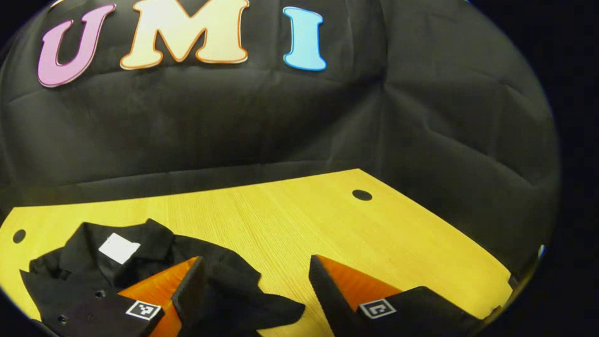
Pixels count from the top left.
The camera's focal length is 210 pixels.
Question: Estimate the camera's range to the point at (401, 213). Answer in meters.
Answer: 0.42

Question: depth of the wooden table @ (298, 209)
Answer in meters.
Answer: 0.38

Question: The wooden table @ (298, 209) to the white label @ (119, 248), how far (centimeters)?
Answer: 33

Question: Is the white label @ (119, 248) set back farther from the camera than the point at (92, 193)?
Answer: No

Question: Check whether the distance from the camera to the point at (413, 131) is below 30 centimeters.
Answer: No

